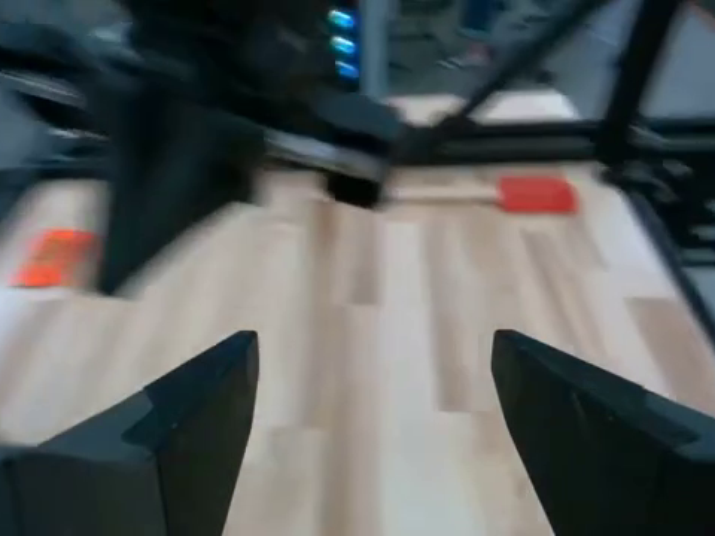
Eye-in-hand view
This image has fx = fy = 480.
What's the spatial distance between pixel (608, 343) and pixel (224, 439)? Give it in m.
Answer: My estimate is 0.41 m.
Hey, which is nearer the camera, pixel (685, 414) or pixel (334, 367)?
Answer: Pixel (685, 414).
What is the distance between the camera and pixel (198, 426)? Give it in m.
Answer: Its depth is about 0.07 m.
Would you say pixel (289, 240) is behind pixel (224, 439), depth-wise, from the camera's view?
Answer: yes
